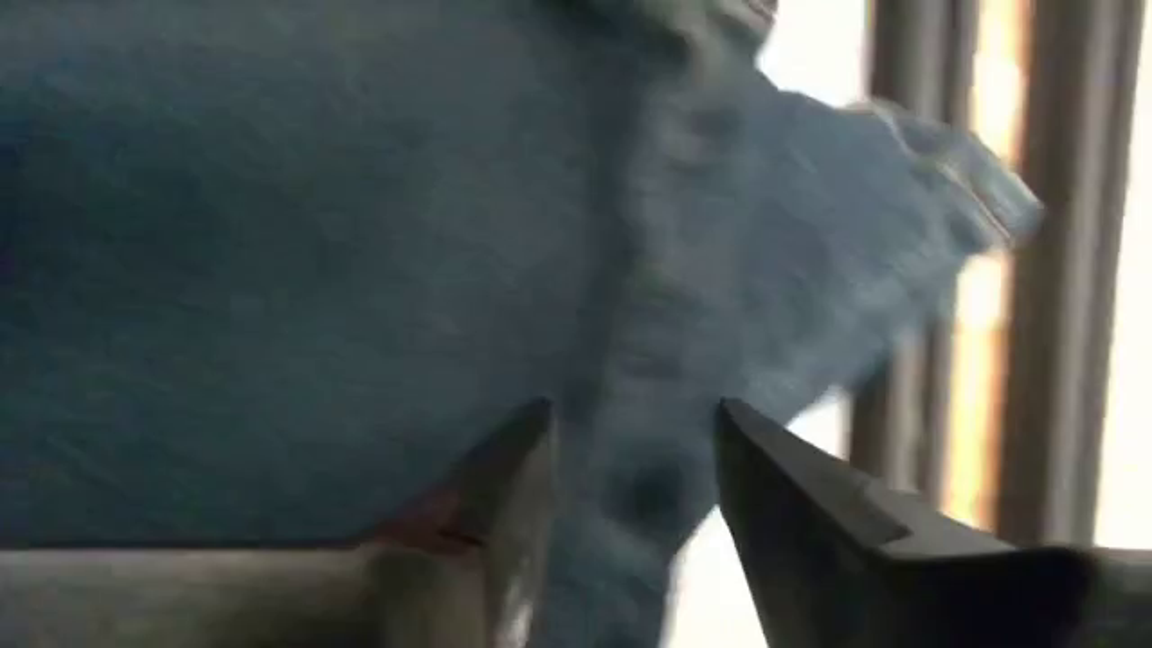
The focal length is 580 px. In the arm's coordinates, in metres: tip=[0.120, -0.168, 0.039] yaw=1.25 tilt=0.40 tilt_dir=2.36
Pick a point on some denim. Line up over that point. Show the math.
Denim: at (386, 216)
Spot straight below the gripper: (589, 397)
Offset right in the picture ~ -0.051 m
Offset up in the picture ~ 0.045 m
Picture right, in the arm's axes = (cos(yaw), sin(yaw)) = (cos(1.25), sin(1.25)) = (0.315, 0.949)
Picture up, in the arm's axes = (-sin(yaw), cos(yaw)) = (-0.949, 0.315)
Move = offset right * picture right + offset up * picture up = -0.051 * (0.315, 0.949) + 0.045 * (-0.949, 0.315) = (-0.059, -0.034) m
New position = tip + move = (0.120, -0.168) + (-0.059, -0.034) = (0.061, -0.202) m
Length of the move = sqrt((-0.059)**2 + (-0.034)**2) = 0.068 m
Lined up to begin with (within 0.02 m)? 0.068 >= 0.02, so no
